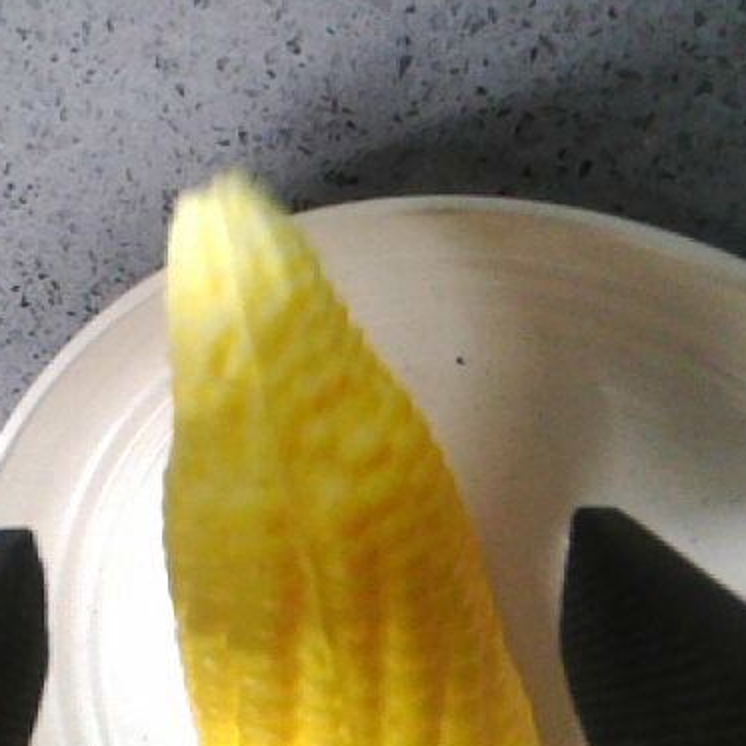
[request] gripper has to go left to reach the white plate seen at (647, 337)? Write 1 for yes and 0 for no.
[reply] 0
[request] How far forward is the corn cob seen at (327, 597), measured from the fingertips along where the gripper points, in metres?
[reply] 0.005m.
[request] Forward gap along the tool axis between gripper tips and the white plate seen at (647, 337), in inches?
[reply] 1.6in.
